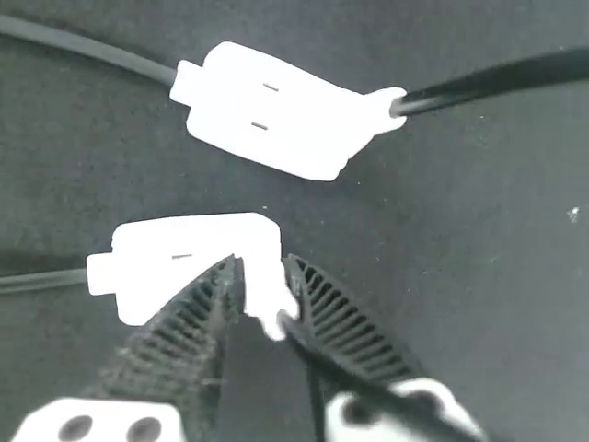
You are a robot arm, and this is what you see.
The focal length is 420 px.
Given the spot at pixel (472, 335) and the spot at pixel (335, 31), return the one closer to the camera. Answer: The spot at pixel (335, 31)
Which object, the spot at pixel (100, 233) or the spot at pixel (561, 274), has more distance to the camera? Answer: The spot at pixel (561, 274)
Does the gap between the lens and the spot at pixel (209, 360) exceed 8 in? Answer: No
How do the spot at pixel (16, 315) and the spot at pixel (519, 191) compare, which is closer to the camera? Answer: The spot at pixel (16, 315)
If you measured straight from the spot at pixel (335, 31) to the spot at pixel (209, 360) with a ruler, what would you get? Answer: Roughly 4.5 in
